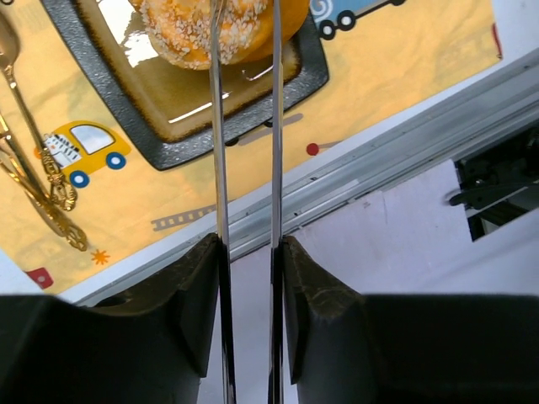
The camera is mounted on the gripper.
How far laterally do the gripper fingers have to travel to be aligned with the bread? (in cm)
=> Something like 0.7 centimeters left.
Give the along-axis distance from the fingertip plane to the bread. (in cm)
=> The bread: 14.8 centimeters.
